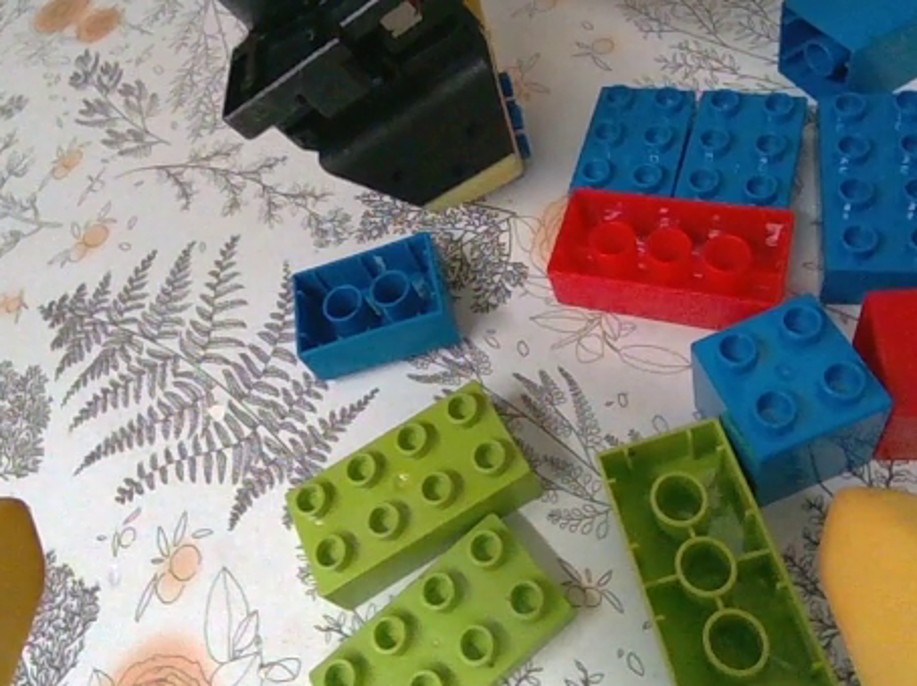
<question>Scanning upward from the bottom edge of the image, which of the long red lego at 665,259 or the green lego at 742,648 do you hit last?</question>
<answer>the long red lego</answer>
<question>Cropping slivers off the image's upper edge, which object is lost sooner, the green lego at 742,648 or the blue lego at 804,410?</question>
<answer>the blue lego</answer>
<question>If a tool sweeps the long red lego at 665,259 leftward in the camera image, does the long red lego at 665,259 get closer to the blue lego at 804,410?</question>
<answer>no</answer>
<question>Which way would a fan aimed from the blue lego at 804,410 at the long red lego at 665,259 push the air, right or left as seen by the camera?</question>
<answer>left</answer>
